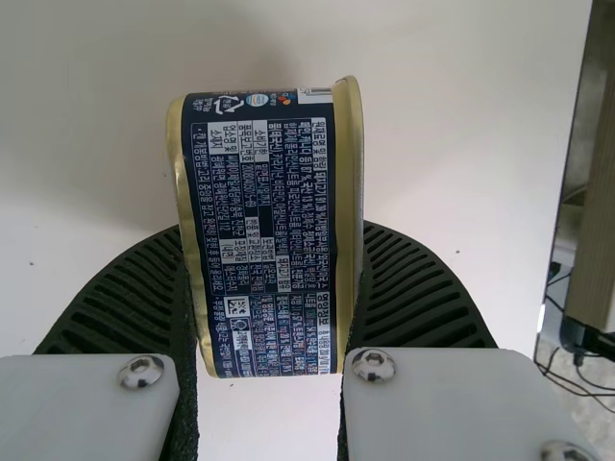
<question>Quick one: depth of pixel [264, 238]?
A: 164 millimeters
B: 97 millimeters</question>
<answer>B</answer>
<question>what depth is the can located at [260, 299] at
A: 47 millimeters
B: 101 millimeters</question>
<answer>B</answer>
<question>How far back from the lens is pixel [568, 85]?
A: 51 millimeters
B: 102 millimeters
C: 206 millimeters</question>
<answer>C</answer>
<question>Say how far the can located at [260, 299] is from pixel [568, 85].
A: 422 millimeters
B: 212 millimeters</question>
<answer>B</answer>
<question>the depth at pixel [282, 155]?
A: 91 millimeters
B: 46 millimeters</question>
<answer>A</answer>
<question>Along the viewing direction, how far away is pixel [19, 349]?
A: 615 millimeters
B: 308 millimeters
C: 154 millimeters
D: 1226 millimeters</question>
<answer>C</answer>
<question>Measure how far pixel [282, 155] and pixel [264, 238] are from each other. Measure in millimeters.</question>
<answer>22 millimeters</answer>
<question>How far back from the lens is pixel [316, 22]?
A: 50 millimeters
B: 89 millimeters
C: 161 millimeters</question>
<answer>C</answer>
